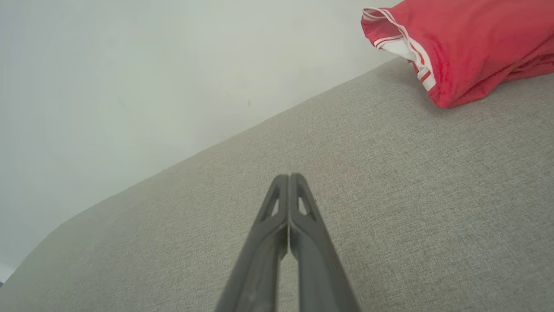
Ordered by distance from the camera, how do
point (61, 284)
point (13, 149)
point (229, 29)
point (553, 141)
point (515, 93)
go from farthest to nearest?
point (13, 149) → point (229, 29) → point (61, 284) → point (515, 93) → point (553, 141)

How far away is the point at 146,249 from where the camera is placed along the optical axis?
0.929 feet

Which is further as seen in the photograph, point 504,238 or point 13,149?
point 13,149

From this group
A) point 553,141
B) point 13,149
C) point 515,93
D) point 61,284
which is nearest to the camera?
point 553,141

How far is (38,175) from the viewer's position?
0.75 metres

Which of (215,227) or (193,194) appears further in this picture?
(193,194)

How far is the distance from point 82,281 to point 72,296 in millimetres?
17

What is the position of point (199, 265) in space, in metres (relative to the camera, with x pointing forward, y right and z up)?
(0.228, -0.067, -0.096)

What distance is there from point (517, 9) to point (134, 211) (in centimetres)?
49.5

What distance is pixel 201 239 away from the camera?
25.5cm

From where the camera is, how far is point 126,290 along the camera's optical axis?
0.809 ft

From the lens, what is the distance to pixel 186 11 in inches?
22.01

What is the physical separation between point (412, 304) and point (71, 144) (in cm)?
83.5

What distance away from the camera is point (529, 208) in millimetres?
144

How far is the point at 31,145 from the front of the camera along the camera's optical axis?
27.89 inches

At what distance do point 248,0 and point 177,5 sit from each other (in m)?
0.14

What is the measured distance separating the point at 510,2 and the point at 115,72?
2.290 ft

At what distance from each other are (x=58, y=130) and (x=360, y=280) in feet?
2.65

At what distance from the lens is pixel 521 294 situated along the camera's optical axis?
11.5 cm

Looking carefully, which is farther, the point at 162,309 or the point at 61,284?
the point at 61,284

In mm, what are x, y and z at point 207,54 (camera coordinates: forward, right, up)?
(596, -149, 218)

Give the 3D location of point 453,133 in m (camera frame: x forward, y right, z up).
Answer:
(0.220, 0.156, 0.020)

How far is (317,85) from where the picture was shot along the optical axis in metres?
0.62
